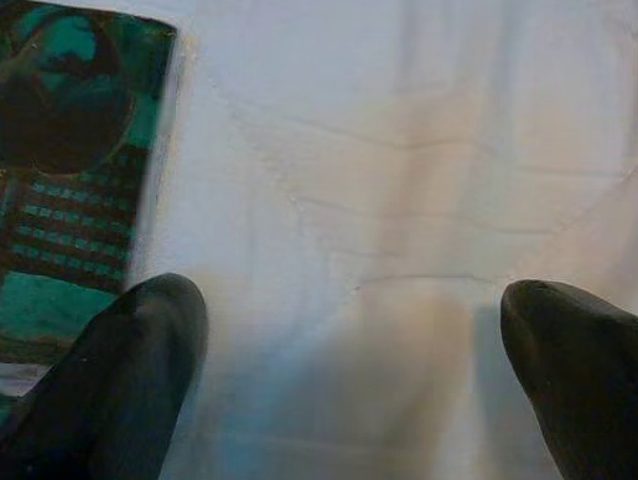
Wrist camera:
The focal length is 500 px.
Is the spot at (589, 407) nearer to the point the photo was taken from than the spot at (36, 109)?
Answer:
Yes
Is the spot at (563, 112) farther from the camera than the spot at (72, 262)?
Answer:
Yes
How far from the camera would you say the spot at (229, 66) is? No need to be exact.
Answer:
13 centimeters
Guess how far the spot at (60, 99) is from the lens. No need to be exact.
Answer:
12 centimeters
